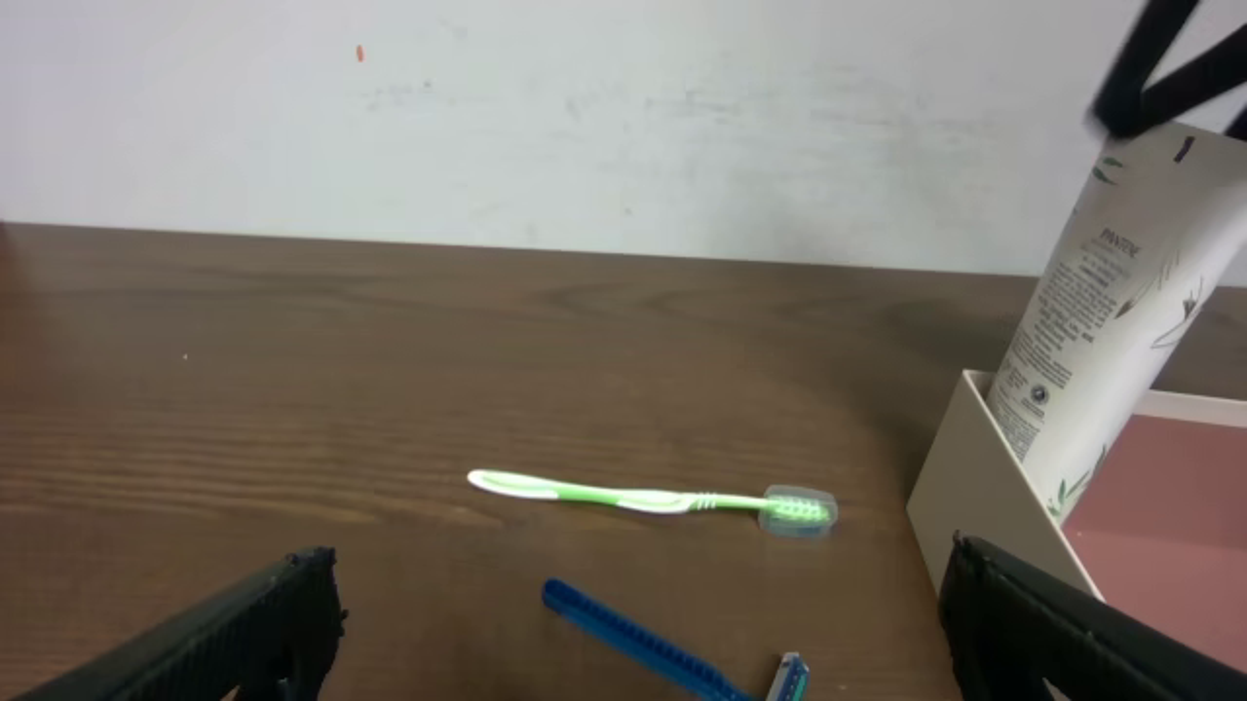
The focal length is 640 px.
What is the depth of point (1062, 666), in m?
0.064
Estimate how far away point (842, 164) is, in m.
0.576
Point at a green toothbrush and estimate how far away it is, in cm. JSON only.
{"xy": [799, 509], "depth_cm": 31.5}
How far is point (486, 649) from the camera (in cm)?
26.2
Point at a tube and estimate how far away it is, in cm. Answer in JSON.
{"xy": [1154, 234], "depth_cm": 21.3}
